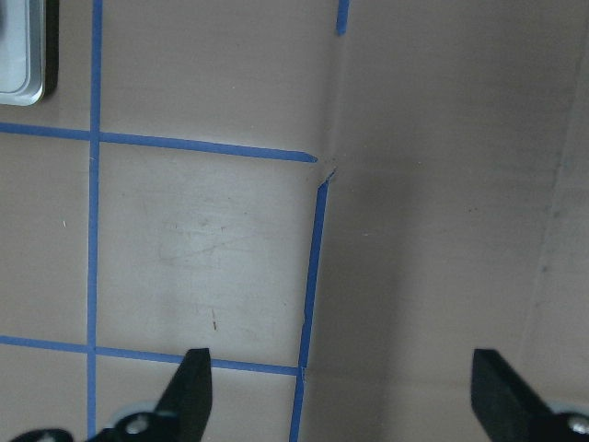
**Question:** how far away is pixel column 363, row 85 from the camera in this shot
Give it in centimetres.
**Answer:** Pixel column 363, row 85 lies at roughly 42 cm from the camera.

**Question:** More than 28 cm between the camera and pixel column 533, row 330? Yes or no?
**Answer:** Yes.

**Question:** please estimate depth for pixel column 523, row 321
Give it in centimetres.
**Answer:** Measured from the camera, pixel column 523, row 321 is 46 cm away.

